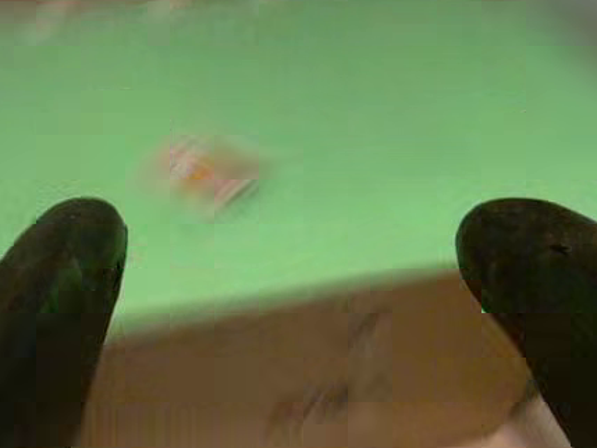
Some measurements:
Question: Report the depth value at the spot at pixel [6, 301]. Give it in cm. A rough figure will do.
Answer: approximately 7 cm

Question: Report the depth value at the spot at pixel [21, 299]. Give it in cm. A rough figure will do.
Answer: approximately 7 cm

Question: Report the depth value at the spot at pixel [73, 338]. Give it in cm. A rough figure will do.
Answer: approximately 7 cm

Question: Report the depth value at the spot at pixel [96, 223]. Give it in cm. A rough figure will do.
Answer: approximately 9 cm

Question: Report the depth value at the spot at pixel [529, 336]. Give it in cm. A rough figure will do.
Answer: approximately 9 cm

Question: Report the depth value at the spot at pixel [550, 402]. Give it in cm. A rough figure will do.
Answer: approximately 9 cm

